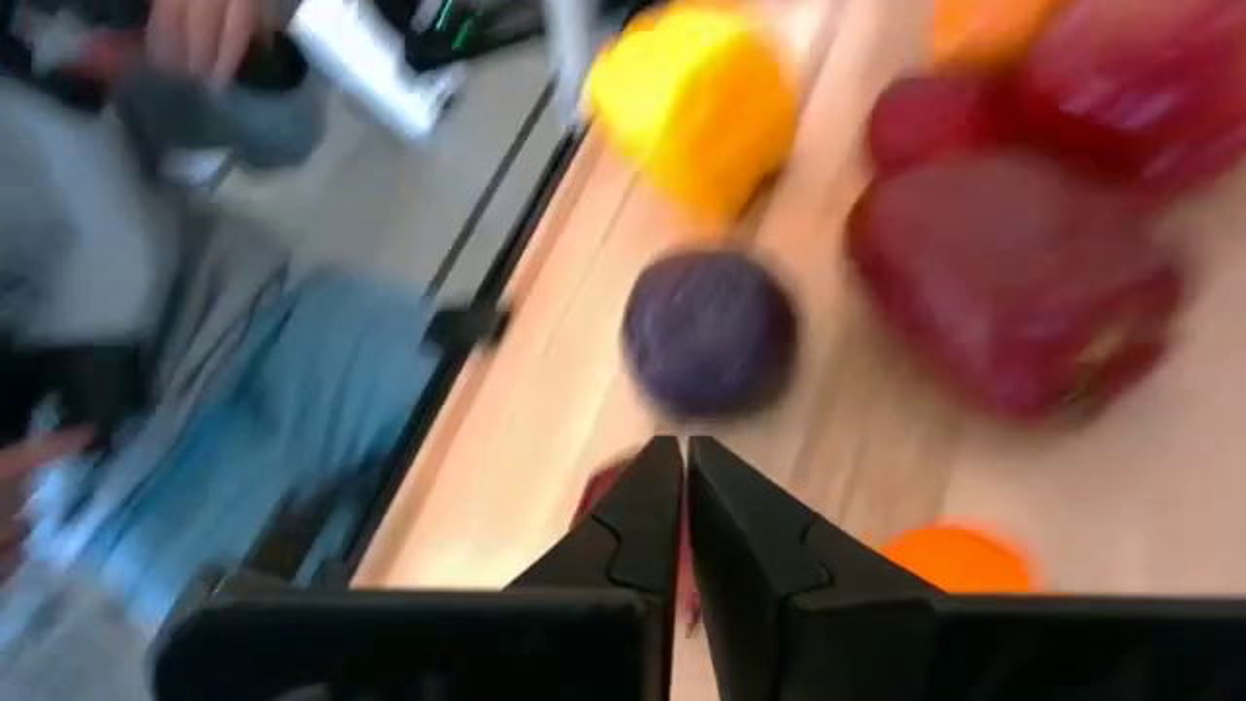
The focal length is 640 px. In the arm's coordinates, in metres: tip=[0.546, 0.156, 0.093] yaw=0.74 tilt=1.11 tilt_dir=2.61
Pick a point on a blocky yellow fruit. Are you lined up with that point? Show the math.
Blocky yellow fruit: at (686, 92)
Spot straight below the gripper: (842, 611)
Gap right in the image: about -0.001 m
Gap up in the image: about 0.159 m
Image right, in the arm's axes = (cos(yaw), sin(yaw)) = (cos(0.74), sin(0.74)) = (0.738, 0.674)
Image up, in the arm's axes = (-sin(yaw), cos(yaw)) = (-0.674, 0.738)
Move = gap right * image right + gap up * image up = -0.001 * (0.738, 0.674) + 0.159 * (-0.674, 0.738) = (-0.108, 0.117) m
Goal = tip + move = (0.546, 0.156) + (-0.108, 0.117) = (0.438, 0.273) m
Distance to move = sqrt((-0.108)^2 + 0.117^2) = 0.159 m
Lined up (within 0.02 m)? 0.159 >= 0.02, so no
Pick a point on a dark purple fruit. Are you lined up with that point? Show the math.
Dark purple fruit: at (709, 333)
Spot straight below the gripper: (842, 611)
Gap right in the image: about -0.012 m
Gap up in the image: about 0.072 m
Image right, in the arm's axes = (cos(yaw), sin(yaw)) = (cos(0.74), sin(0.74)) = (0.738, 0.674)
Image up, in the arm's axes = (-sin(yaw), cos(yaw)) = (-0.674, 0.738)
Move = gap right * image right + gap up * image up = -0.012 * (0.738, 0.674) + 0.072 * (-0.674, 0.738) = (-0.057, 0.045) m
Goal = tip + move = (0.546, 0.156) + (-0.057, 0.045) = (0.489, 0.201) m
Distance to move = sqrt((-0.057)^2 + 0.045^2) = 0.073 m
Lined up (within 0.02 m)? 0.073 >= 0.02, so no
